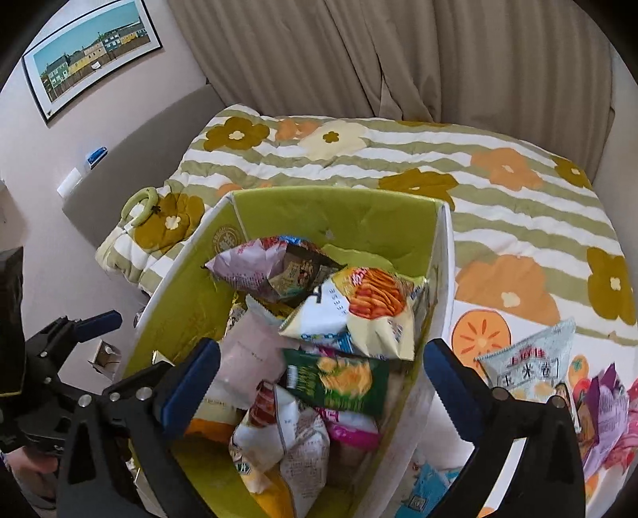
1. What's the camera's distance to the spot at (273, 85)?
Around 104.7 centimeters.
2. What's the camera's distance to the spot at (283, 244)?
Around 22.1 centimeters.
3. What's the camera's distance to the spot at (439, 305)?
Around 15.1 centimeters.
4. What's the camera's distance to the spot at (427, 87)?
Around 77.1 centimeters.
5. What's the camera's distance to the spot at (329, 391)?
Around 17.9 centimeters.
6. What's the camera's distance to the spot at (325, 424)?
Around 17.0 centimeters.
